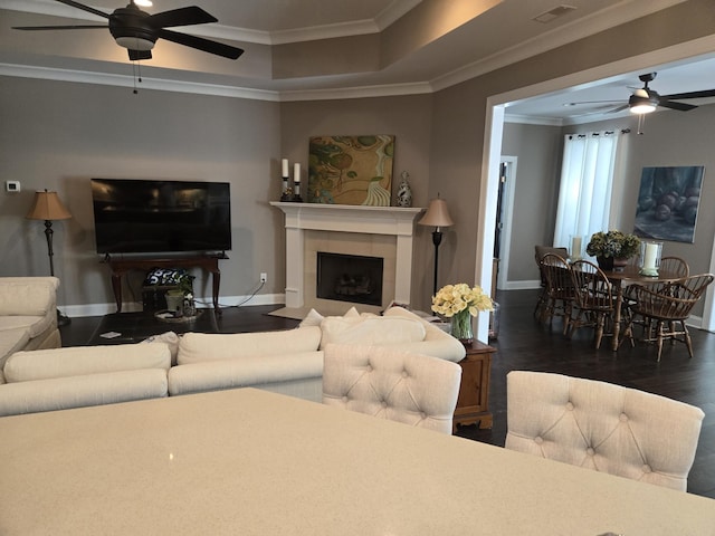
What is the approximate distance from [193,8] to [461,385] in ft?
9.44

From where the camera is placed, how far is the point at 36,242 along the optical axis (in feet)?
17.7

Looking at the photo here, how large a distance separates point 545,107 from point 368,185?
3031mm

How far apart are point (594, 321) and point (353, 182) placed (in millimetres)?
3460

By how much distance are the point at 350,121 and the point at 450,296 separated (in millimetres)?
3698

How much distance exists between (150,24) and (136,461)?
279 cm

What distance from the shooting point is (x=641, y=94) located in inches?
175

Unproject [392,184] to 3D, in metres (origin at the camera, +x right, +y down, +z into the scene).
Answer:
(0.44, -1.04, 5.76)

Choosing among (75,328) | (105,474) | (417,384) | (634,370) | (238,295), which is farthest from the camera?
(238,295)

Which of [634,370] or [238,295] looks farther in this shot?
[238,295]

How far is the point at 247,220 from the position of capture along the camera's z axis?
20.5 ft

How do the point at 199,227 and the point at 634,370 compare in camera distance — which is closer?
the point at 634,370

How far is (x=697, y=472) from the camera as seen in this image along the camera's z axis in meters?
2.72

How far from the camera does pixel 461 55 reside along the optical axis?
13.7 ft

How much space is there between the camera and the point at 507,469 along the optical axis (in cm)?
114

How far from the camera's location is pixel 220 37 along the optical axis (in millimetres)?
5047

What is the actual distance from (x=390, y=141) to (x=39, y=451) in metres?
5.07

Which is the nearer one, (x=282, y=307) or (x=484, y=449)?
(x=484, y=449)

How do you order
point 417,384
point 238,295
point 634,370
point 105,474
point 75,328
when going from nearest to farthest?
point 105,474 → point 417,384 → point 634,370 → point 75,328 → point 238,295

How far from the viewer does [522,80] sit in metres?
3.91

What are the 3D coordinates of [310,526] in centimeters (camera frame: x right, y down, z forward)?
(-9, 52, 92)

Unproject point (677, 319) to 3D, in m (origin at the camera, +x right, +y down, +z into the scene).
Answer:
(3.23, 0.52, 4.66)

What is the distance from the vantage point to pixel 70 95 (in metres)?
5.27
